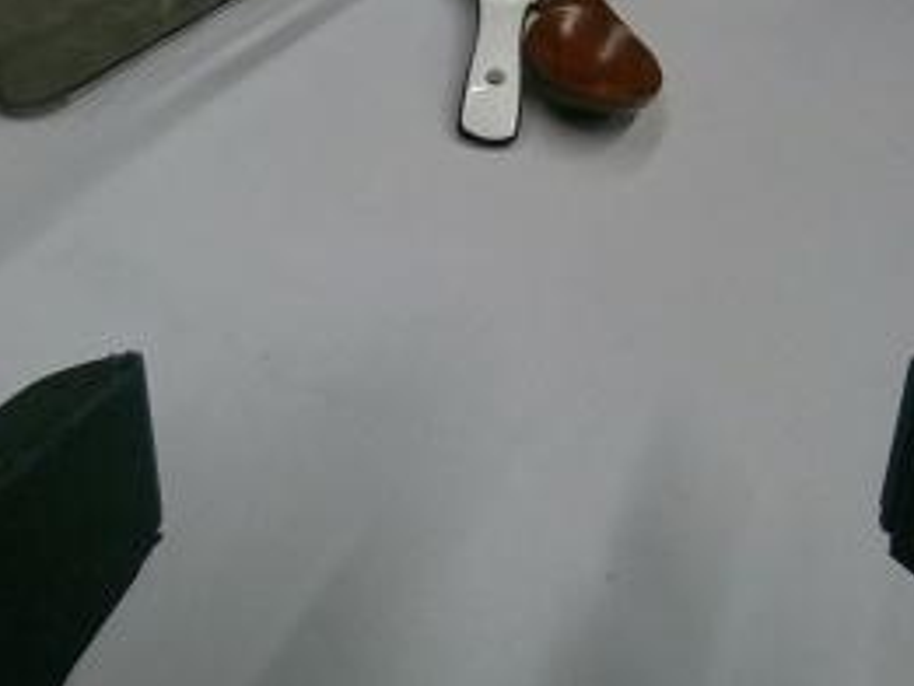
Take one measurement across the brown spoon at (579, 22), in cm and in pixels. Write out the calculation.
True span ≈ 2.8 cm
Endpoints: (526, 50), (610, 7)
Span in pixels = sqrt((610 - 526)^2 + (50 - 7)^2) = 94 px
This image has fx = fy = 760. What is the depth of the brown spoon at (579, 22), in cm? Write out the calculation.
Depth = focal length * true span / span in pixels = 760 * 2.8 / 94 = 22.6 cm
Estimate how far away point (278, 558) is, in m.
0.132
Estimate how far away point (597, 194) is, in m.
0.207
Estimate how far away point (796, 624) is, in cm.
13.4
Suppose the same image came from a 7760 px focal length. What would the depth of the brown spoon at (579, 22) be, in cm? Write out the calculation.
Depth = focal length * true span / span in pixels = 7760 * 2.8 / 94 = 231.1 cm
